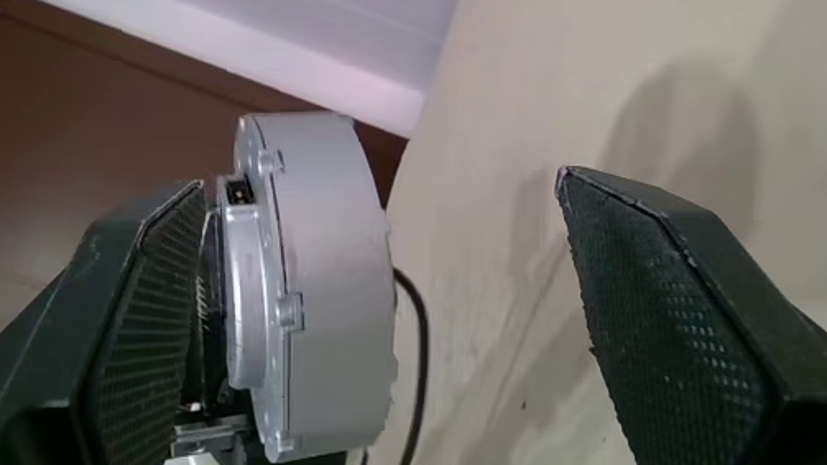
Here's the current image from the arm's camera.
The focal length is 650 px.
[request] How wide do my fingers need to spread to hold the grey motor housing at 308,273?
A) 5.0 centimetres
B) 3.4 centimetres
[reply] B) 3.4 centimetres
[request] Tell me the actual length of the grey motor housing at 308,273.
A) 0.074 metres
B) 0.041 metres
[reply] A) 0.074 metres
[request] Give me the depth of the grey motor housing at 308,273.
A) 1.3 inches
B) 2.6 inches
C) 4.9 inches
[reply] C) 4.9 inches
